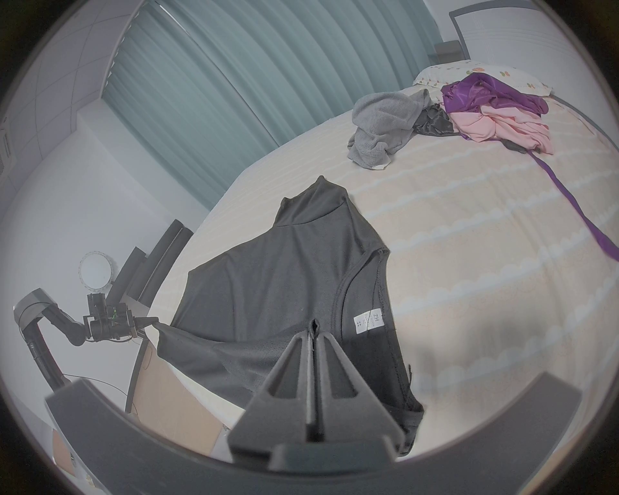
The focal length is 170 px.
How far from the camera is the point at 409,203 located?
22.5 cm

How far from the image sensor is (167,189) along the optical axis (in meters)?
1.811

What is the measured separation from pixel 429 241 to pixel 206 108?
6.736 ft

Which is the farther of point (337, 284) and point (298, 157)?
point (298, 157)

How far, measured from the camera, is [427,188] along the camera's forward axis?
0.222 m

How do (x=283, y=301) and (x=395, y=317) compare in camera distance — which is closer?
(x=395, y=317)

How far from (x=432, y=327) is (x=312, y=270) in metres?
0.168

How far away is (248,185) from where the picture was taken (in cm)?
84.4

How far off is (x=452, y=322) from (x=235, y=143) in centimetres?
200.8

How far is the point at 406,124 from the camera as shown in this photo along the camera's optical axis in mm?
304

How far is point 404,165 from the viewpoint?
0.280 m

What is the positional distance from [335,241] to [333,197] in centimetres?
10.1

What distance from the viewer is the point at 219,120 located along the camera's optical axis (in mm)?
1284

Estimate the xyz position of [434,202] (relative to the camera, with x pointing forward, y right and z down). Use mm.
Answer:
(201, 180, -65)

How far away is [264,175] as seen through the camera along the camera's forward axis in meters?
0.779

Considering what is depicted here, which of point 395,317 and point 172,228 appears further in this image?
point 172,228

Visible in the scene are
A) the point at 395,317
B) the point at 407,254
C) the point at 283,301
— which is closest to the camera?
the point at 395,317

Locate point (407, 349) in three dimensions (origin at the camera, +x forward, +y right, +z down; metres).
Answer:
(0.129, 0.092, 0.096)

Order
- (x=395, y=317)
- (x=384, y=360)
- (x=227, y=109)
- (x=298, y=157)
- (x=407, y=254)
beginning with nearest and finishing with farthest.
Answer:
1. (x=384, y=360)
2. (x=395, y=317)
3. (x=407, y=254)
4. (x=298, y=157)
5. (x=227, y=109)

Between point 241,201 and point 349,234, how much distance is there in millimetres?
622

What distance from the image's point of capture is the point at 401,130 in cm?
31.7

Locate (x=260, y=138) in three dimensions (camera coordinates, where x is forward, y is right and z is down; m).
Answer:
(1.420, -0.483, -1.073)

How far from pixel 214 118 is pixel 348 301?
6.558 ft
